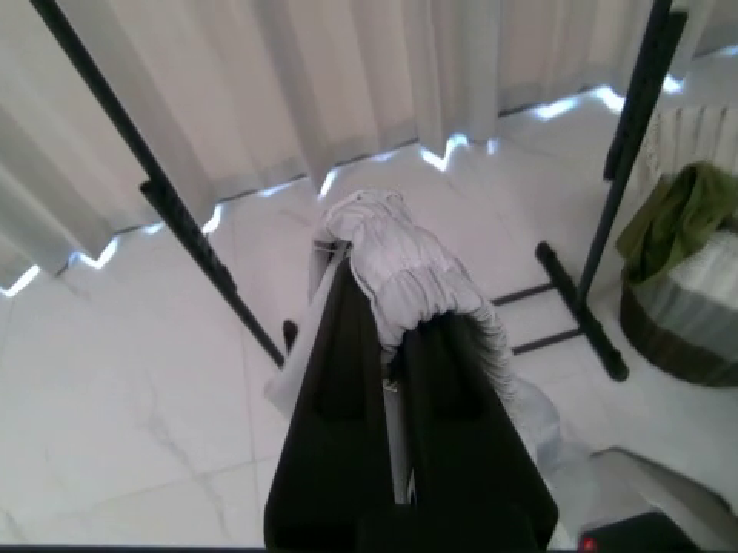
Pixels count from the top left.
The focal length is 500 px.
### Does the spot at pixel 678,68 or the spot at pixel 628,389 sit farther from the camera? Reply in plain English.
The spot at pixel 678,68 is farther.

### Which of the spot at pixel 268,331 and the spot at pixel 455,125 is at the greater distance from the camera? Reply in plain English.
The spot at pixel 455,125 is further.

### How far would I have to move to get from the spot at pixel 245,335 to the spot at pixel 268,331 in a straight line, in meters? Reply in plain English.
Best guess: 0.07 m.

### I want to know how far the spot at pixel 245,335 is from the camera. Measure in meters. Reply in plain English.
Roughly 1.38 m.

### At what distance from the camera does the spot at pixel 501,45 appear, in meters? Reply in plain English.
Maybe 1.44 m.

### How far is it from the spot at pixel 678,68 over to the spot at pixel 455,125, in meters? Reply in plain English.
0.71 m

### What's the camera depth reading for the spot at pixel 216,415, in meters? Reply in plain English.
Approximately 1.26 m.

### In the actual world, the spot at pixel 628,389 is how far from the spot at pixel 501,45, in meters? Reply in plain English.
My estimate is 0.98 m.

